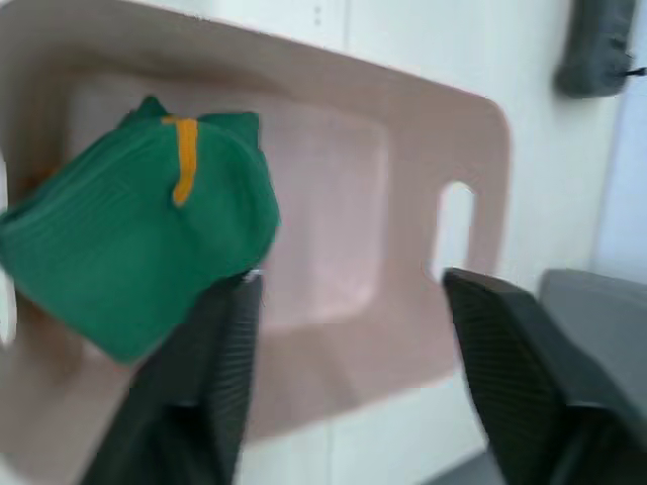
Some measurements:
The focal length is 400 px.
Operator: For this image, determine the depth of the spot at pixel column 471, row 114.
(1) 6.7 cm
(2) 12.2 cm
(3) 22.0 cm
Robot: 3
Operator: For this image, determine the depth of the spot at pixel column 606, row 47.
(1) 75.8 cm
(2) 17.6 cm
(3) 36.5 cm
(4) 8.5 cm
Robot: 3
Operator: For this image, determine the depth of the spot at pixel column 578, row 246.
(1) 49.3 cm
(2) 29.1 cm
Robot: 1
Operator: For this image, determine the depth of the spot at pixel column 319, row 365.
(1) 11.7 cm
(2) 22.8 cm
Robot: 2
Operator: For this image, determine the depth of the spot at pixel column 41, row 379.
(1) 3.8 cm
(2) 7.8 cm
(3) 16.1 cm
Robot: 3
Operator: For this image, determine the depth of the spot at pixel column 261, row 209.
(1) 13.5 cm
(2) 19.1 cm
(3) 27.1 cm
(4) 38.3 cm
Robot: 2
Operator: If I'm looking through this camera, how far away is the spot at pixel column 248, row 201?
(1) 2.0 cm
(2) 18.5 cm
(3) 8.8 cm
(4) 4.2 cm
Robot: 2
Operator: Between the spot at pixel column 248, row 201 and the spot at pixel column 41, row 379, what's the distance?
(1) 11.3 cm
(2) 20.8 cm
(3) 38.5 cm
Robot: 1
